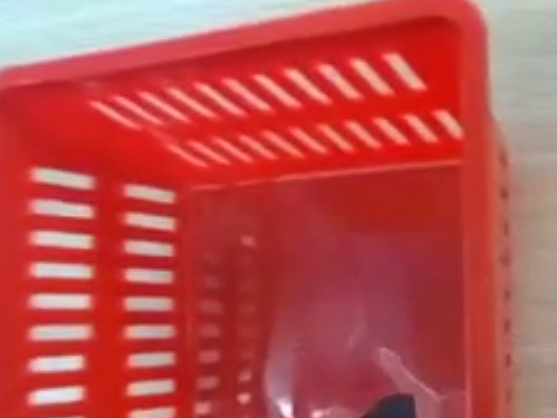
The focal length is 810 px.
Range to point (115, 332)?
Looking through the camera, point (115, 332) is about 204 mm away.

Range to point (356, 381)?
Looking through the camera, point (356, 381) is about 193 mm away.

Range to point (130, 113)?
Looking through the camera, point (130, 113) is about 190 mm away.

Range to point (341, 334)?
Looking through the camera, point (341, 334) is about 196 mm away.

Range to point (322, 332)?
Looking through the camera, point (322, 332) is about 199 mm away.

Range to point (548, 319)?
Looking through the camera, point (548, 319) is about 174 mm away.

